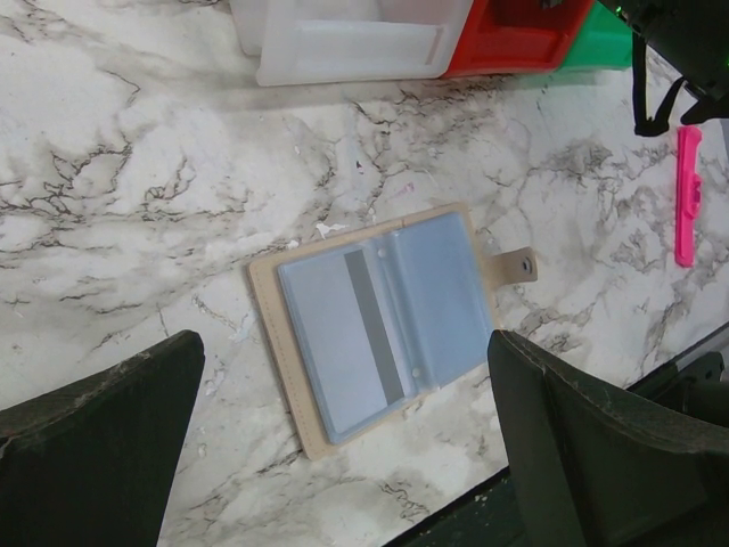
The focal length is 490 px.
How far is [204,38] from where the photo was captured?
23.9 centimetres

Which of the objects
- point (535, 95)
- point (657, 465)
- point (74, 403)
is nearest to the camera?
point (657, 465)

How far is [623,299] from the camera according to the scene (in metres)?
0.437

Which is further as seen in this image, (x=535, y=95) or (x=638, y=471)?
(x=535, y=95)

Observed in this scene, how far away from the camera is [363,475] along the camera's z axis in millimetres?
264

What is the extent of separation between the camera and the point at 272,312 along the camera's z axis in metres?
0.239

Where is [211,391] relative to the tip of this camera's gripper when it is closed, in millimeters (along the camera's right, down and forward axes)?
(-64, 33, 73)

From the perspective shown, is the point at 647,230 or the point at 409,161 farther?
the point at 647,230

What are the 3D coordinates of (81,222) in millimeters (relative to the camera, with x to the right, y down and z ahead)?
(-115, -21, 201)

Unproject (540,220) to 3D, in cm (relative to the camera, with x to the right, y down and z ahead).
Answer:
(13.5, -4.1, 37.7)

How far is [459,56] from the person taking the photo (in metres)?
0.286

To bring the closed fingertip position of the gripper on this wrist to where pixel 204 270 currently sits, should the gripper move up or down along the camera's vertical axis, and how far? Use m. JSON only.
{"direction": "up", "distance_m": 0.022}

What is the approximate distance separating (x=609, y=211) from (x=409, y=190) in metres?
0.235

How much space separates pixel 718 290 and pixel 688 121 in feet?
1.319

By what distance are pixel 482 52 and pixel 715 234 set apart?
454 mm

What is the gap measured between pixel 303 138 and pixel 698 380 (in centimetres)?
45.9

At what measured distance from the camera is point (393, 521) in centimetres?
27.2

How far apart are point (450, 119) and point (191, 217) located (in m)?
0.190

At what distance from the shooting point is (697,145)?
1.783 feet

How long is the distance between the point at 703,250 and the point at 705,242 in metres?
0.015

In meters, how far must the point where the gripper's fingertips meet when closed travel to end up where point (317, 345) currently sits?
0.100

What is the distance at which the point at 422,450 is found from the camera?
0.288 meters

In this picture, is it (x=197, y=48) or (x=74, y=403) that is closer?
(x=74, y=403)

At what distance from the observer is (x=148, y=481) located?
111mm

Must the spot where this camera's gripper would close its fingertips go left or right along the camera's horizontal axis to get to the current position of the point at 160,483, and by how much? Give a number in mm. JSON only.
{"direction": "left", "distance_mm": 44}

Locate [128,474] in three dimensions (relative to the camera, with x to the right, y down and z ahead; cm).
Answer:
(-4.9, 4.1, 10.1)

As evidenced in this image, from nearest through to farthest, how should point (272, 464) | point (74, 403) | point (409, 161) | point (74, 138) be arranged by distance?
point (74, 403) < point (74, 138) < point (272, 464) < point (409, 161)
